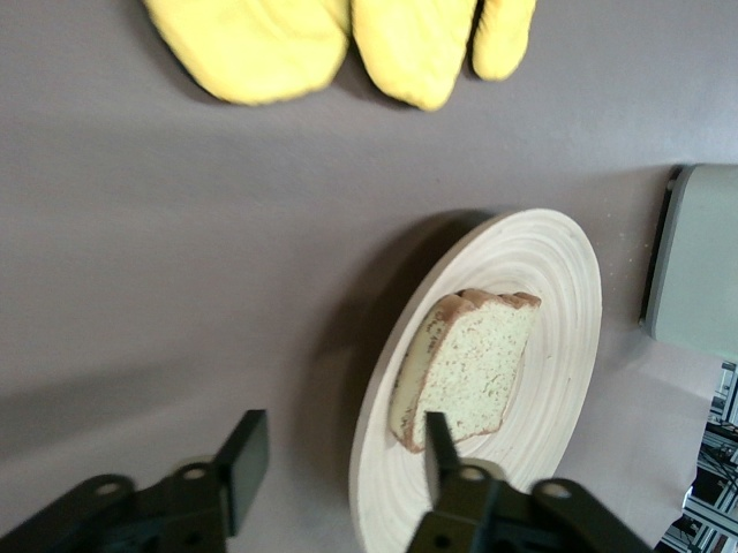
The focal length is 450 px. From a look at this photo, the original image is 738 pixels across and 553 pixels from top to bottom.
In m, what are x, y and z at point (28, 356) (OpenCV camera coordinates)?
(-0.131, 0.029, 0.169)

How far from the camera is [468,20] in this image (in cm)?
25.4

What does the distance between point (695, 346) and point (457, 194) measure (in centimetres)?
46.4

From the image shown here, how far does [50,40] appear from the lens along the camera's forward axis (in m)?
0.15

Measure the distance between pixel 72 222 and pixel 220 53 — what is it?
0.286ft

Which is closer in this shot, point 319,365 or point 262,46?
point 262,46

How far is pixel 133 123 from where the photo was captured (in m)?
0.17

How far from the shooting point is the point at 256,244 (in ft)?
0.72

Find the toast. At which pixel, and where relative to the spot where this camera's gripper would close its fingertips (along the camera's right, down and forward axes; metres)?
(467,369), offset (0.072, -0.005, 0.127)

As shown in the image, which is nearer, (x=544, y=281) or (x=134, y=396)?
(x=134, y=396)

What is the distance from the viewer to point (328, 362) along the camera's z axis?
0.27 meters

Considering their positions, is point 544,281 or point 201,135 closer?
point 201,135

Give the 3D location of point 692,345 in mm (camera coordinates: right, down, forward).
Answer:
(414, 82, 573)

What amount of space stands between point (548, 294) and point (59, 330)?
0.34 metres

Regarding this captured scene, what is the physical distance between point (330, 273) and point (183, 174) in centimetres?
9.5

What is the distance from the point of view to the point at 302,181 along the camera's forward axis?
9.00 inches

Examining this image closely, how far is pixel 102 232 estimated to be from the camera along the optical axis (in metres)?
0.17

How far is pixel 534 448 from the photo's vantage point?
42.3 cm
